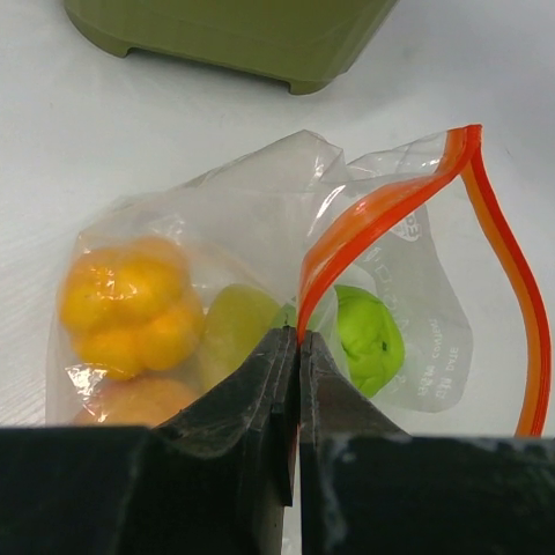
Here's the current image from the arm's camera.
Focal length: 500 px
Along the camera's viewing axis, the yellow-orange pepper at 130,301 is 25.2 centimeters out.
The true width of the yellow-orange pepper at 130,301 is 6.9 centimeters.
